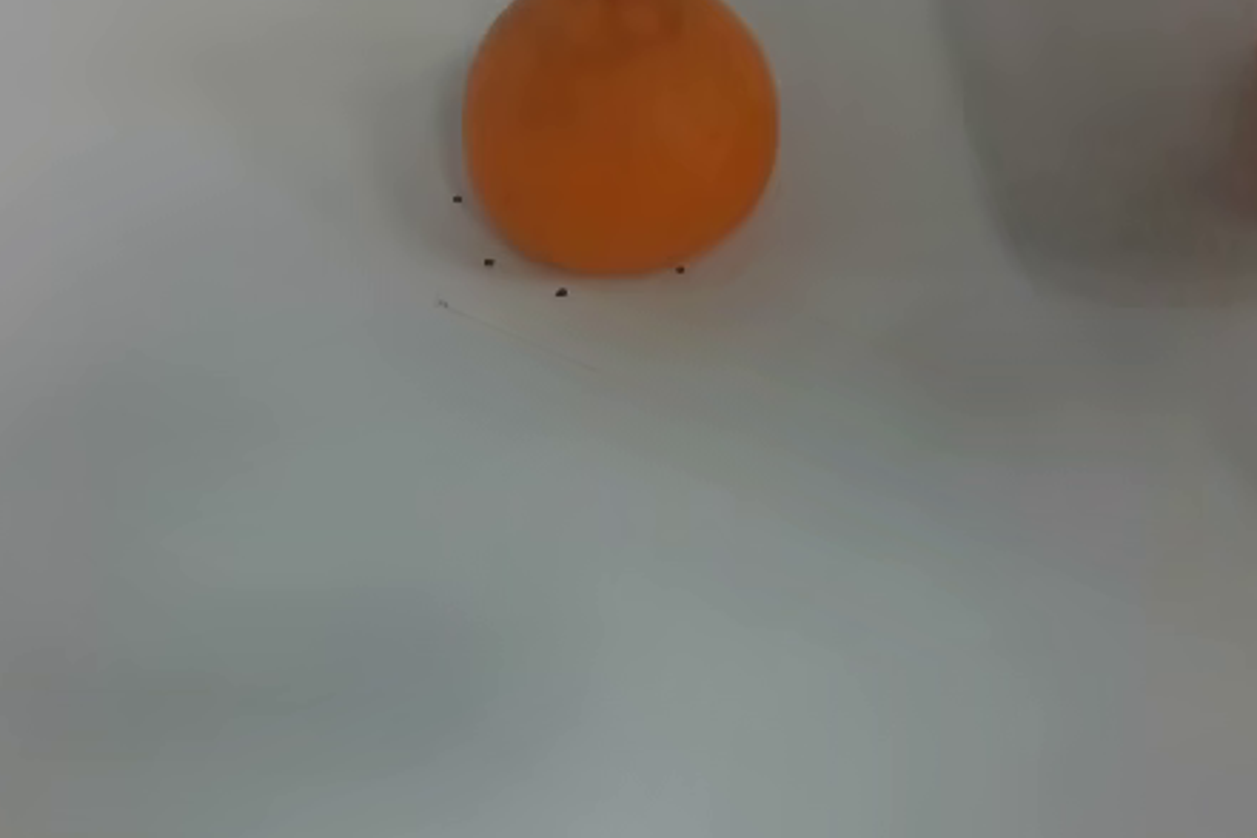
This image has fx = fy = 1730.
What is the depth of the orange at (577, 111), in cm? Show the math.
True size ≈ 8.3 cm
Edge pixels: (463, 111), (776, 111)
Apparent size = 776 − 463 = 313 px
Depth = focal length × true size ÷ apparent size = 1730 × 8.3 ÷ 313 = 45.9 cm
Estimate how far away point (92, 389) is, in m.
0.47
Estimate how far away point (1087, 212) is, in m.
0.48
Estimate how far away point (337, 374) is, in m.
0.47
